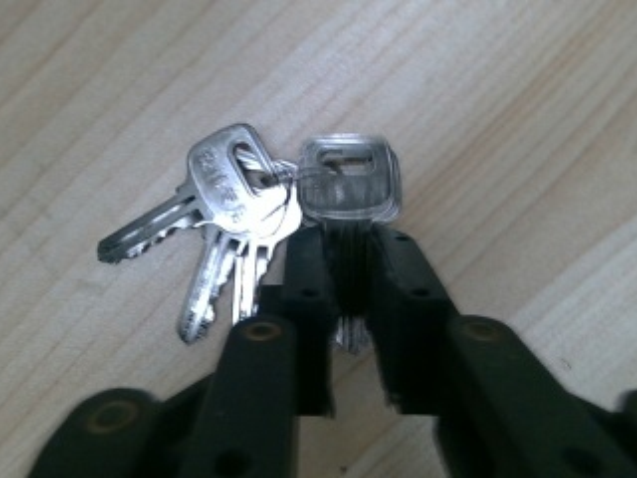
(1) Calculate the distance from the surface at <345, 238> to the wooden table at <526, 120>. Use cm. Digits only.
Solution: 5.8
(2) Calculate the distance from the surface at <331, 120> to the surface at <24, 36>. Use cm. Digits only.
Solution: 8.1
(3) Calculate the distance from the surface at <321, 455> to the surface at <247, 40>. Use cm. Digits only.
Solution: 10.9
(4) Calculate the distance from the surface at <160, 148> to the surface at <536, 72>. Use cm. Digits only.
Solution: 9.7
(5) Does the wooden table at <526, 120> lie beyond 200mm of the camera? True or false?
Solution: False
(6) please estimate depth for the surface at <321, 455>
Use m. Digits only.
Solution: 0.114
